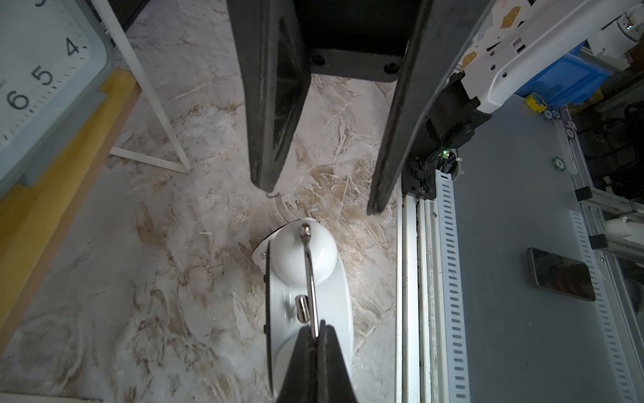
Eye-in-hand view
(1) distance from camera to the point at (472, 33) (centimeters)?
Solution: Roughly 6.5 cm.
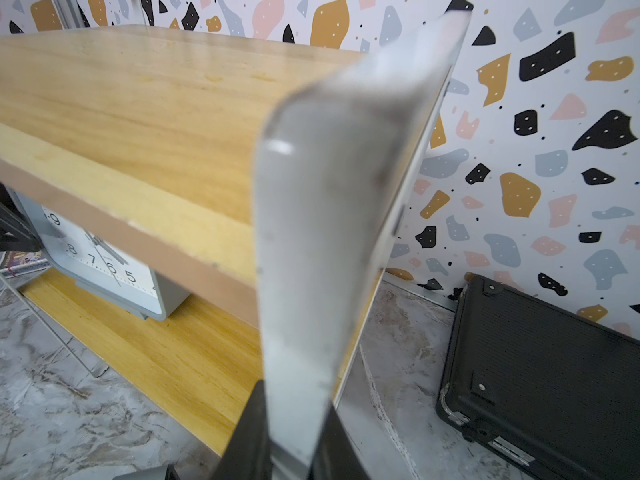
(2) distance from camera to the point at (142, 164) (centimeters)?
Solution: Roughly 6.6 cm.
